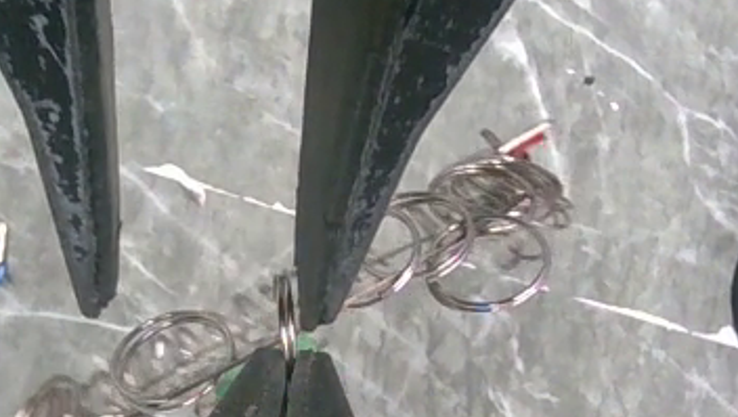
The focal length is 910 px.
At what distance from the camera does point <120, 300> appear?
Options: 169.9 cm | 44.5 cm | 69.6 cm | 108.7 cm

44.5 cm

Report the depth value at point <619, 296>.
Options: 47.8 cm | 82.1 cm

47.8 cm

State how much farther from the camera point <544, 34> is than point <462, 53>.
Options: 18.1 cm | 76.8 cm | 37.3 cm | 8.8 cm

37.3 cm

